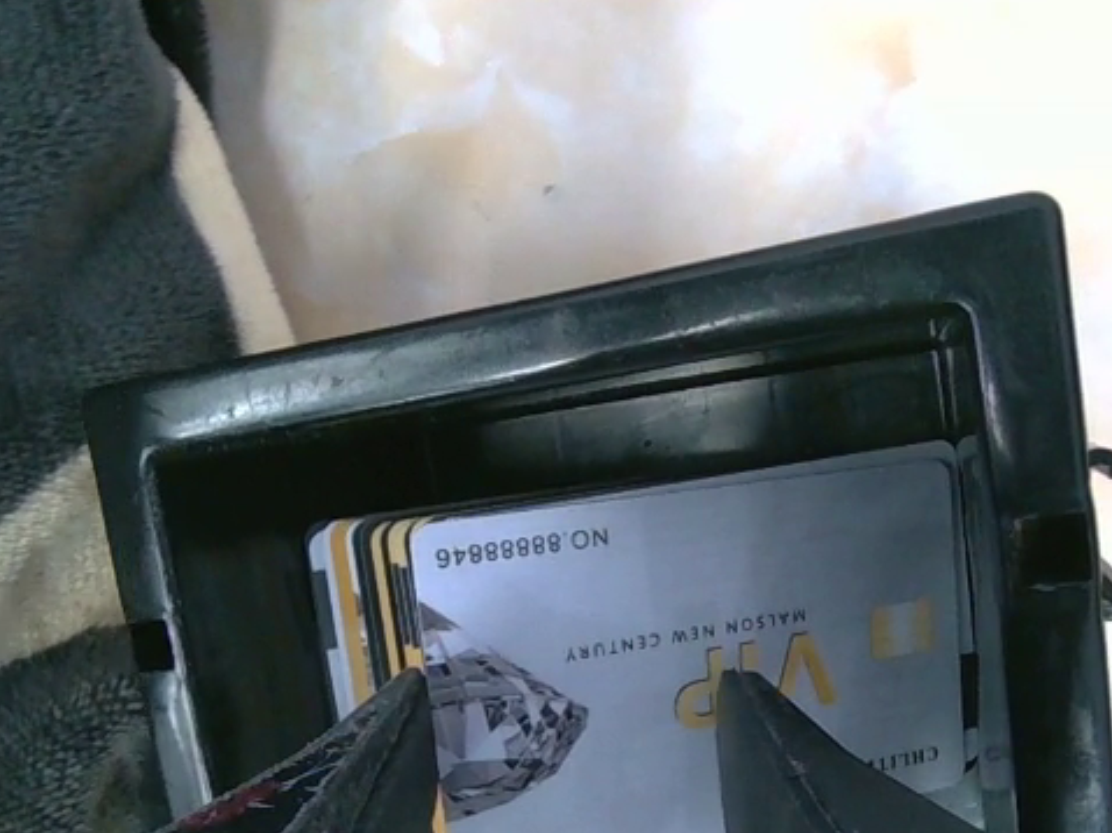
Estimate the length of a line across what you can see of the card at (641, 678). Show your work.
Real span ≈ 7.1 cm
Edges: (436, 710), (960, 630)
Span in the image = √((960 - 436)² + (710 - 630)²) = 530 px
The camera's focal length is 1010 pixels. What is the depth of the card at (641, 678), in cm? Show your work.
Distance from the camera = focal length × real span / span in the image = 1010 × 7.1 / 530 = 13.5 cm
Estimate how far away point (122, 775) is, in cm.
14.2
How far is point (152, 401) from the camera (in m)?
0.132
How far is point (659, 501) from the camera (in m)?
0.133
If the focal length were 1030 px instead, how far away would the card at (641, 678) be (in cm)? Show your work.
Distance from the camera = focal length × real span / span in the image = 1030 × 7.1 / 530 = 13.8 cm
